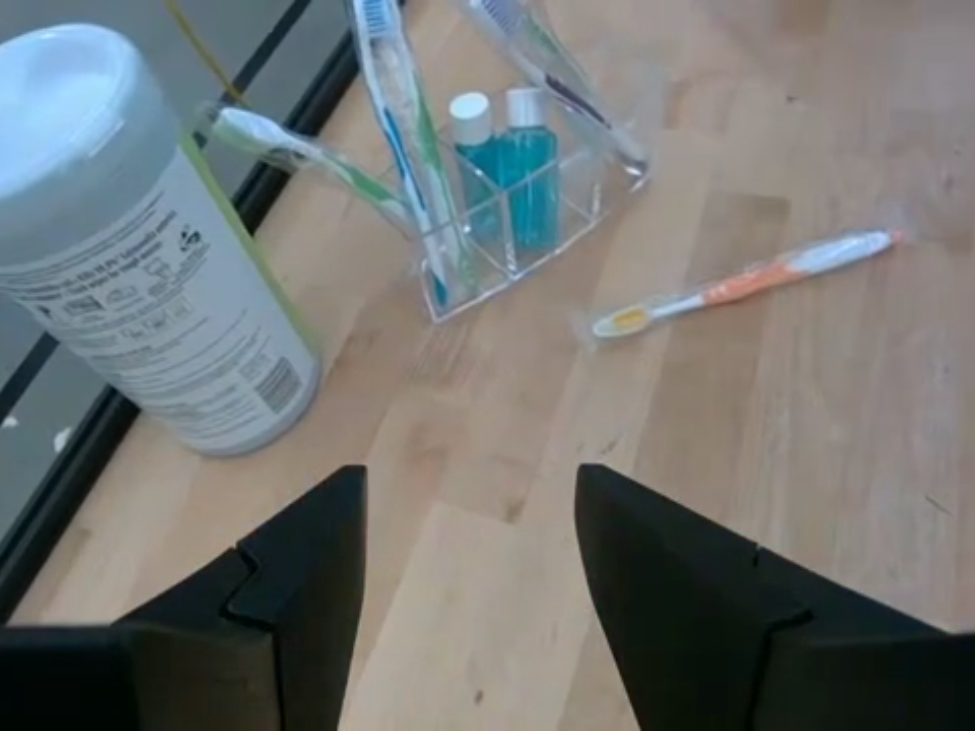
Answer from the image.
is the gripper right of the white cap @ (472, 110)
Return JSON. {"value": false}
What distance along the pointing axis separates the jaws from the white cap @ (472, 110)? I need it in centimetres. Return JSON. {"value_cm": 29.8}
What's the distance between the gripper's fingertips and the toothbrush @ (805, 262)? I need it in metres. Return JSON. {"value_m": 0.353}
